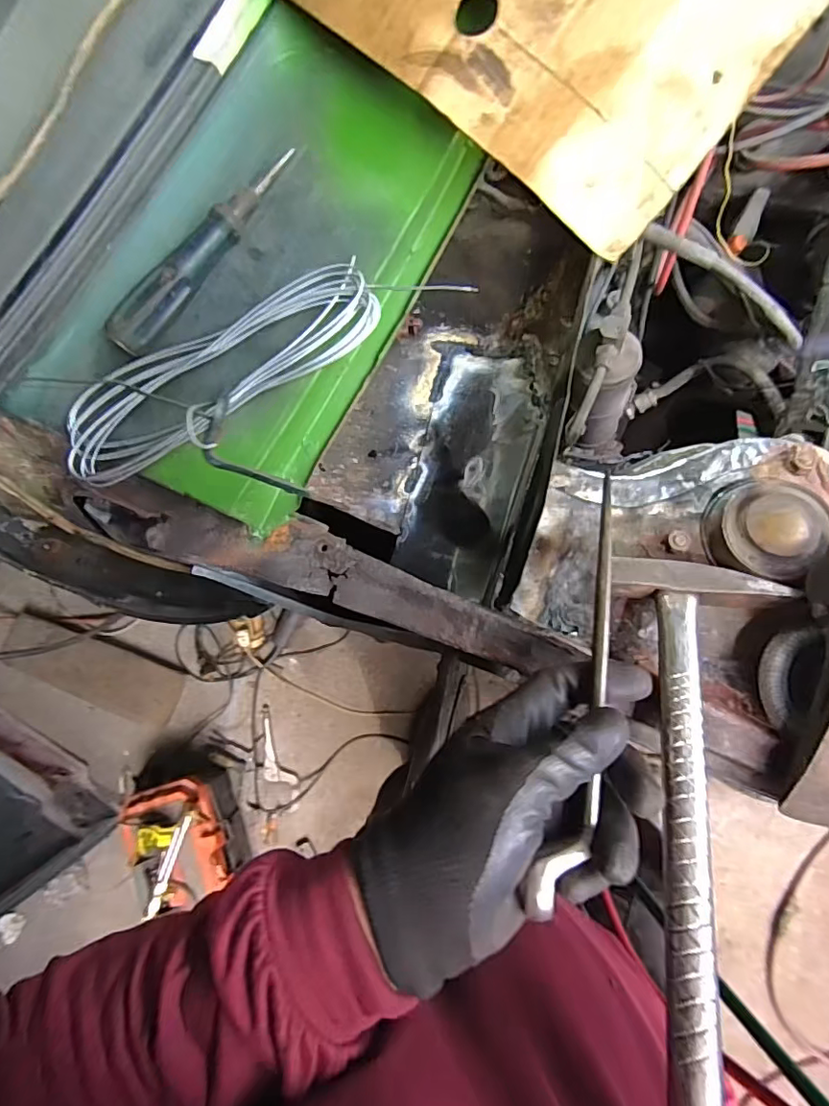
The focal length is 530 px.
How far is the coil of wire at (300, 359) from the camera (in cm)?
33.4
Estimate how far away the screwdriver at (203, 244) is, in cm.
32.4
